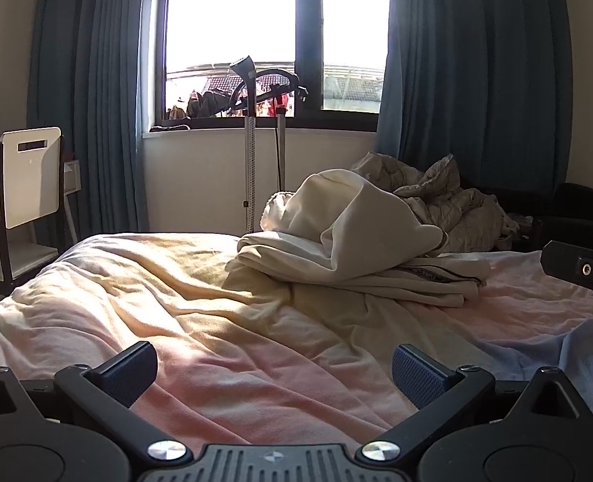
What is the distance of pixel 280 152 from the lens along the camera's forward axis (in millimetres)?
1378

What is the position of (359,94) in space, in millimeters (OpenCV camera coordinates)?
(336, -774, 1795)

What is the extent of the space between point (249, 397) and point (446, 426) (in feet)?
0.85

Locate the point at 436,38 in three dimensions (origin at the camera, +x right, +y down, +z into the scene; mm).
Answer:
(691, -991, 1486)

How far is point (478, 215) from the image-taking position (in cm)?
126.3

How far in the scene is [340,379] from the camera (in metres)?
0.34

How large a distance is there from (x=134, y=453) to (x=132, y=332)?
36.1cm

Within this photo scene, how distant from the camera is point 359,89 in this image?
5.862ft

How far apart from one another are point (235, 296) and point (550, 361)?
1.377 feet

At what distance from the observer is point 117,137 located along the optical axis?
1.56m

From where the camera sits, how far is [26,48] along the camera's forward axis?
1.33m

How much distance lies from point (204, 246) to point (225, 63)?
158.2 cm

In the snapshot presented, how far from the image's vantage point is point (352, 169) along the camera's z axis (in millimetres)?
1525

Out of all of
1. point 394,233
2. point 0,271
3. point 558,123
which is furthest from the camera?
point 558,123

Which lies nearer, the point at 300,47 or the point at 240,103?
the point at 240,103

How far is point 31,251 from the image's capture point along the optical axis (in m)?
1.23

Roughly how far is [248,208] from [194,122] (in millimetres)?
600

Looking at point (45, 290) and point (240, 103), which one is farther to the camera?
point (240, 103)

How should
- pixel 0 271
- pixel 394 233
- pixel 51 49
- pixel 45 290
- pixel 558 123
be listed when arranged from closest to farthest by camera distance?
pixel 45 290 < pixel 394 233 < pixel 0 271 < pixel 51 49 < pixel 558 123

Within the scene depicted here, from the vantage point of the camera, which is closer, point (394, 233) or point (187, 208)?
point (394, 233)

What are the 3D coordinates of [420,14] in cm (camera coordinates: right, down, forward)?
(61.5, -109.9, 144.7)

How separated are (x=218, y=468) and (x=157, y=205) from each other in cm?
184.6

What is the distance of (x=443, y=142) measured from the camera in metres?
1.65
